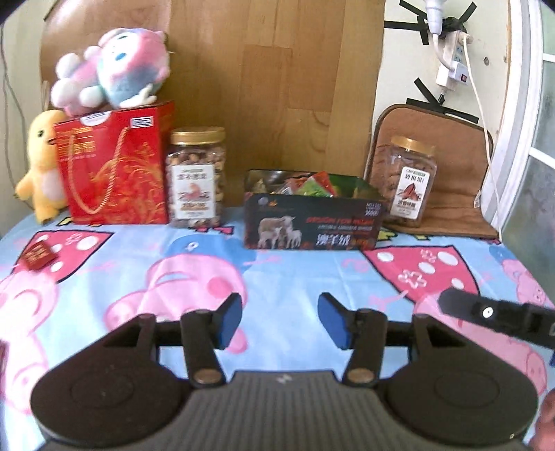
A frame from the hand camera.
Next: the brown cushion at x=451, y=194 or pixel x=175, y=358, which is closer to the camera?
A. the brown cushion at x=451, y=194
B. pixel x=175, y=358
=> B. pixel x=175, y=358
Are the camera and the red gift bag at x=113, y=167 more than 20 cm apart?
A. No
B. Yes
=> B. Yes
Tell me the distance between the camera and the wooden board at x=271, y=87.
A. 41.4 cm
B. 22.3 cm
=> A. 41.4 cm
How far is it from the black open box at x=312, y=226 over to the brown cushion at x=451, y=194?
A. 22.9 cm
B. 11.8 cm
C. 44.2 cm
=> C. 44.2 cm
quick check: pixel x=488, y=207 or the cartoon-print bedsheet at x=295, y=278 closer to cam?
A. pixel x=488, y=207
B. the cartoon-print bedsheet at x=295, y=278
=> B. the cartoon-print bedsheet at x=295, y=278
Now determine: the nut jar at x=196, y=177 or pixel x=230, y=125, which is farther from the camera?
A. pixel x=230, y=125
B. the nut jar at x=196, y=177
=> A. pixel x=230, y=125
